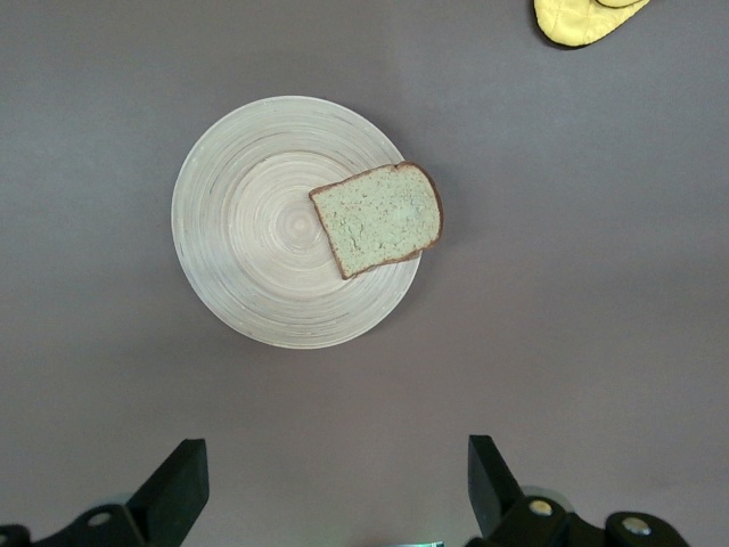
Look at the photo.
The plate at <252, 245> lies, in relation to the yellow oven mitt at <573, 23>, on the left side of it in the image.
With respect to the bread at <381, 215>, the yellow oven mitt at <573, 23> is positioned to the right in the frame.
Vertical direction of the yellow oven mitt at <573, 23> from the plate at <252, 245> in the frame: up
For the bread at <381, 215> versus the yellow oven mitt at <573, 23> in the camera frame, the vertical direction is down.
